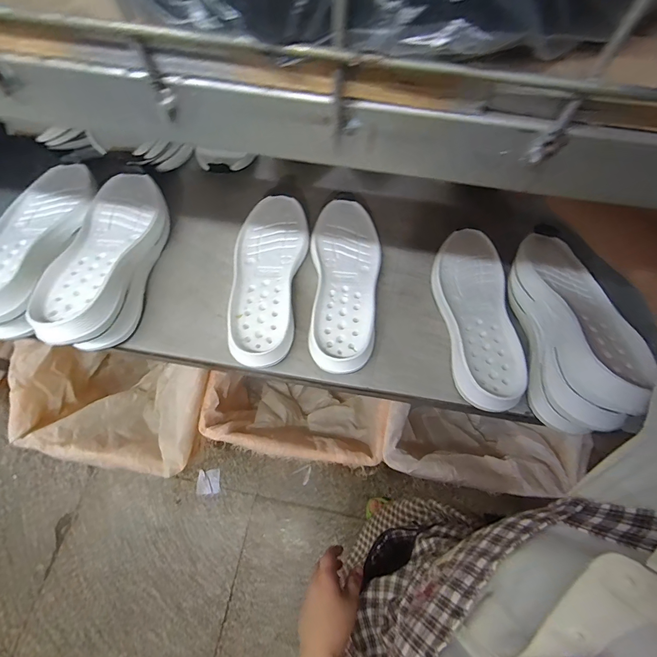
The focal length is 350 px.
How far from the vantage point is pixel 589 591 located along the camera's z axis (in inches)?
6.42

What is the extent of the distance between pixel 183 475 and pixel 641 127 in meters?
1.491

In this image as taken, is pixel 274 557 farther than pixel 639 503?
Yes

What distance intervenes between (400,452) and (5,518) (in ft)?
4.811

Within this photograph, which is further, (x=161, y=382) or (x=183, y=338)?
(x=161, y=382)

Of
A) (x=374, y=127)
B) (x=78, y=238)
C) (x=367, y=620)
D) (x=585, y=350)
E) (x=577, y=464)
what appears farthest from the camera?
(x=577, y=464)

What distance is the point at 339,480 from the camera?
4.328 feet

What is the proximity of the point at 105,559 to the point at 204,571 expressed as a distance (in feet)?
1.131

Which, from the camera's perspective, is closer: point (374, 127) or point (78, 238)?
point (374, 127)

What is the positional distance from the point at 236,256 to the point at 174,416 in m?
0.560

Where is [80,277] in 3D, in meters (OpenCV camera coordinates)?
(-0.325, -0.067, 0.454)

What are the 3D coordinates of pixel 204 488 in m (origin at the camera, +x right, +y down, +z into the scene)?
(-0.460, 0.595, 1.290)

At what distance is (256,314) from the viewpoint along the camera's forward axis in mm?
482

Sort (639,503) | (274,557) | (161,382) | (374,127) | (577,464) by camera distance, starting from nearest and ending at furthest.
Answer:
(374,127), (639,503), (577,464), (161,382), (274,557)

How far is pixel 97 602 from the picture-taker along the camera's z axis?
1.159 metres

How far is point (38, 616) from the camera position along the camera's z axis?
1.154 meters

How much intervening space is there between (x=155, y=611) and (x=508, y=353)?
55.16 inches

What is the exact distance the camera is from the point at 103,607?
1.155 m

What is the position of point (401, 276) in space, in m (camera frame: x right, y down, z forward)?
(0.114, -0.081, 0.543)

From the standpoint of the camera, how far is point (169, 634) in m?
1.129

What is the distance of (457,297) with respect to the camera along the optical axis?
0.513 metres

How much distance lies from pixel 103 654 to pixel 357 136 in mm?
1668

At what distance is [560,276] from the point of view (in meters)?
0.480
